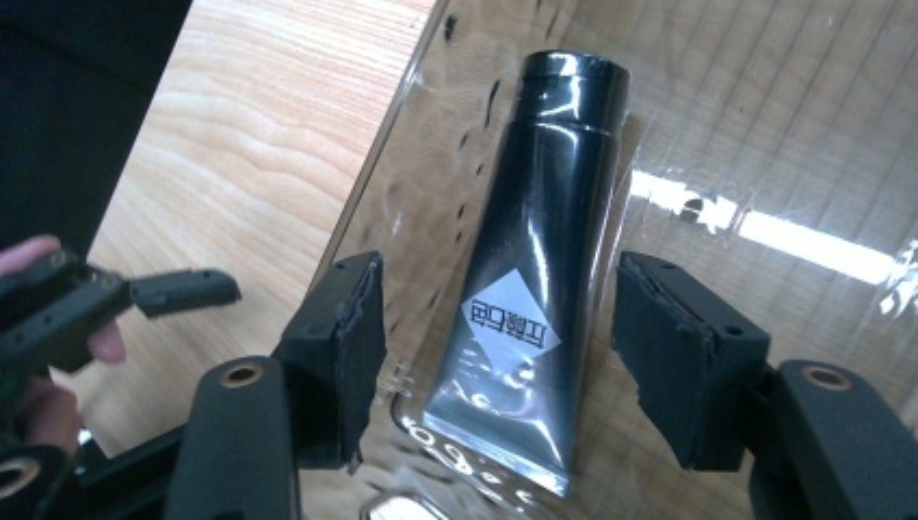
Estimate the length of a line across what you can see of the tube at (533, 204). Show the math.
Actual span ≈ 14.2 cm
Edges: (495, 459), (556, 52)
Span in pixels = sqrt((556 - 495)^2 + (459 - 52)^2) = 412 px
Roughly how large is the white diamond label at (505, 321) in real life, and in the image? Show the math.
Actual span ≈ 2.8 cm
Edges: (486, 289), (529, 359)
Span in pixels = sqrt((529 - 486)^2 + (359 - 289)^2) = 82 px
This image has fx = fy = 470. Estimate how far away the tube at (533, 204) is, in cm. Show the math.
Depth = focal length * actual span / span in pixels = 470 * 14.2 / 412 = 16.2 cm
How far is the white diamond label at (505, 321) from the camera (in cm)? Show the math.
Depth = focal length * actual span / span in pixels = 470 * 2.8 / 82 = 16.0 cm
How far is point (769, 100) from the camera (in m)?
0.157
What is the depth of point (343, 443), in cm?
7.3
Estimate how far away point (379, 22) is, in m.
0.233
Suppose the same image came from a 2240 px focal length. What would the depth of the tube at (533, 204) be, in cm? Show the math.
Depth = focal length * actual span / span in pixels = 2240 * 14.2 / 412 = 77.2 cm
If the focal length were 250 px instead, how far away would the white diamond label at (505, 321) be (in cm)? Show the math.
Depth = focal length * actual span / span in pixels = 250 * 2.8 / 82 = 8.5 cm
